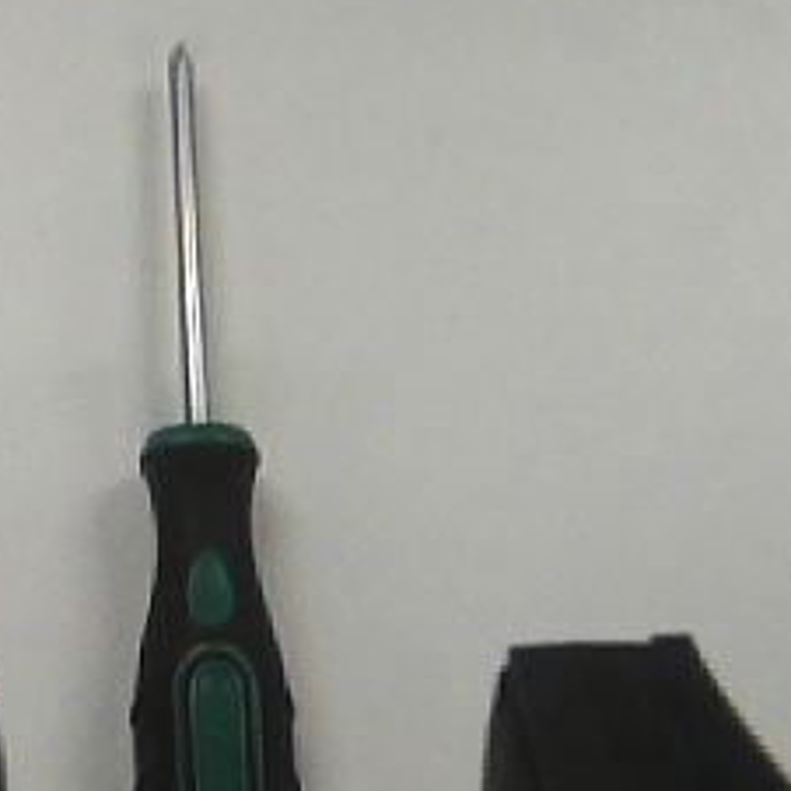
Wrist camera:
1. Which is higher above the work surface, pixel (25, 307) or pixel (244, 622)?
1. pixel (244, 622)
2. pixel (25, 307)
1
